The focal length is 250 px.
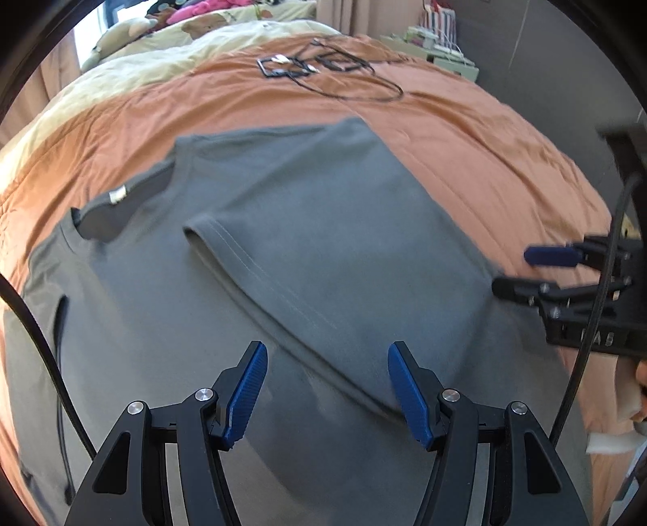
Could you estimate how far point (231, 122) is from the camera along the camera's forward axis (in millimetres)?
244

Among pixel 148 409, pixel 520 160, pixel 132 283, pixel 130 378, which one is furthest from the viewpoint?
pixel 520 160

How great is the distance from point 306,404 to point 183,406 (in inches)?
2.69

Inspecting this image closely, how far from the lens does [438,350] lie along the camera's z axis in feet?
0.420

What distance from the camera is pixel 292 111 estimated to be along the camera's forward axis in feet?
0.833

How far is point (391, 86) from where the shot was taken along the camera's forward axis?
301mm

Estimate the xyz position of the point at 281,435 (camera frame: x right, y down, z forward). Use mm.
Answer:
(-22, 79, 107)

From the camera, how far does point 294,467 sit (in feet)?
0.325

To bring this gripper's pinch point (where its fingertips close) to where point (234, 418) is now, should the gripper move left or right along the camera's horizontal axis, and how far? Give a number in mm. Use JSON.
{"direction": "left", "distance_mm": 28}

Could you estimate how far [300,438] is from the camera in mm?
107

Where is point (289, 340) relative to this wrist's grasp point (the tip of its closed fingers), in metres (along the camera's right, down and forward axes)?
(-0.019, -0.002, 0.000)

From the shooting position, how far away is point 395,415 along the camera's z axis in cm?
11.2

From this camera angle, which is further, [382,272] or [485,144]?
[485,144]

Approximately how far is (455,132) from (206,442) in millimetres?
371

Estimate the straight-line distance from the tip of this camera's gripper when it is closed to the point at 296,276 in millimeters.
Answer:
44

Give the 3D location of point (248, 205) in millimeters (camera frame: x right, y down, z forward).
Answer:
(-58, -56, 176)

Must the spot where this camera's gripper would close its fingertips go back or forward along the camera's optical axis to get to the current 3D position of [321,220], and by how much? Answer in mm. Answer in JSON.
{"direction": "forward", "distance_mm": 38}

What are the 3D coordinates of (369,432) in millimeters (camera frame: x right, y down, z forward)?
(23, 79, 110)

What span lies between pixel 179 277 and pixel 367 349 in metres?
0.129

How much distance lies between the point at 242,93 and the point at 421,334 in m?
0.370

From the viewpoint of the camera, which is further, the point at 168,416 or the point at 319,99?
the point at 319,99

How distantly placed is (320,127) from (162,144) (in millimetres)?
197

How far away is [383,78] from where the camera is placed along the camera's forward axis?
0.317m

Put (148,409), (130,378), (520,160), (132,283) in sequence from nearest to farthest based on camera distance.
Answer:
(148,409) → (130,378) → (132,283) → (520,160)

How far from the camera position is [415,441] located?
0.106 metres

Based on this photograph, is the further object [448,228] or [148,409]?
[448,228]

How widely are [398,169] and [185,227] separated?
0.177 m
